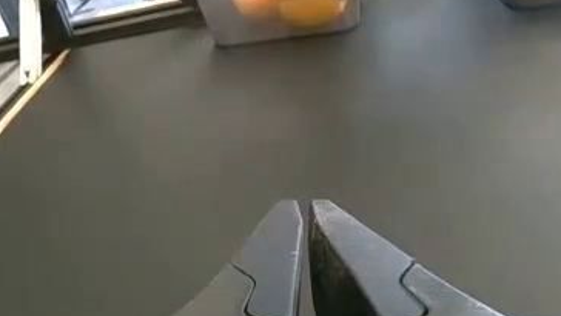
the spot at pixel (541, 219) depth (from camera) (meters): 0.296
closer to camera (the spot at pixel (227, 292) vs the spot at pixel (316, 170)): spot at pixel (227, 292)
Distance (the spot at pixel (214, 28), the spot at pixel (191, 94)) (meters): 0.139
estimated 3D distance, the spot at pixel (541, 219) to the spot at pixel (227, 292) (meters): 0.279
nearest pick (the spot at pixel (191, 94), the spot at pixel (214, 28)): spot at pixel (191, 94)
the spot at pixel (461, 196) ↔ the spot at pixel (316, 170) distance (meters): 0.107
